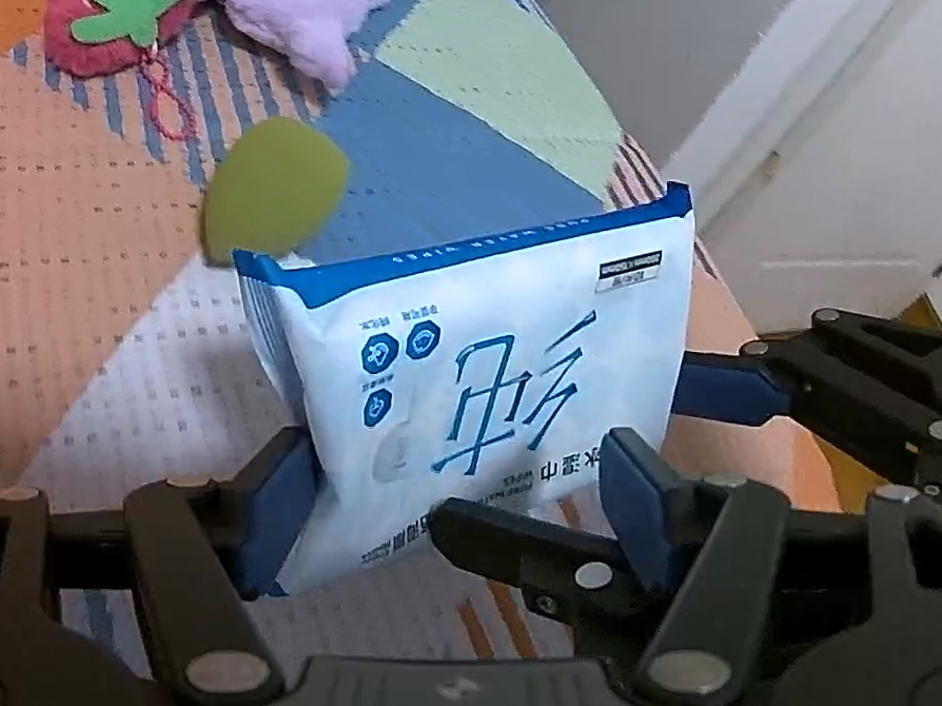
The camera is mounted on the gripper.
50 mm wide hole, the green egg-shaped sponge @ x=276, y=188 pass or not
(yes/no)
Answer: Yes
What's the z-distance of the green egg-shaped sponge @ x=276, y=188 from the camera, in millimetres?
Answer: 241 mm
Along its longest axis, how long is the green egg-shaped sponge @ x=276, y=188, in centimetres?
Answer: 5.3 cm
